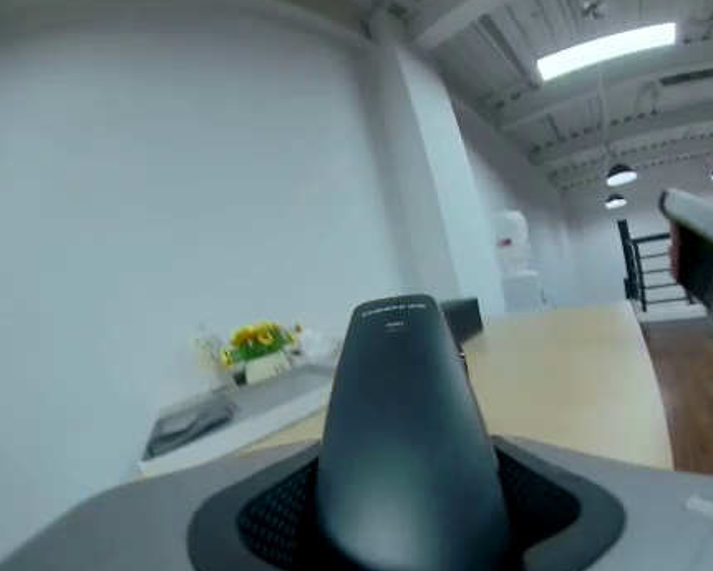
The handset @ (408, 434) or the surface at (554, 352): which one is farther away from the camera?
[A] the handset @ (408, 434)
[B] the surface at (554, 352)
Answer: B
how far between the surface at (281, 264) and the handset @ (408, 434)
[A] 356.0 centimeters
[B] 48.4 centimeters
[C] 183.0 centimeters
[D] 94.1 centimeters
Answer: D
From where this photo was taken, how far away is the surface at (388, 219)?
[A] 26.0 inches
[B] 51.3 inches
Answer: B
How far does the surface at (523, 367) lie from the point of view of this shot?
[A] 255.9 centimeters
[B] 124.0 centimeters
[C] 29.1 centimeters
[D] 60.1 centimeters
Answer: C
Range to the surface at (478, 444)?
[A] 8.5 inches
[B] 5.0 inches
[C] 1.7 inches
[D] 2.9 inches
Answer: D
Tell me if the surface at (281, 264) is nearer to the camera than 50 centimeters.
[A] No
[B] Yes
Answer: A
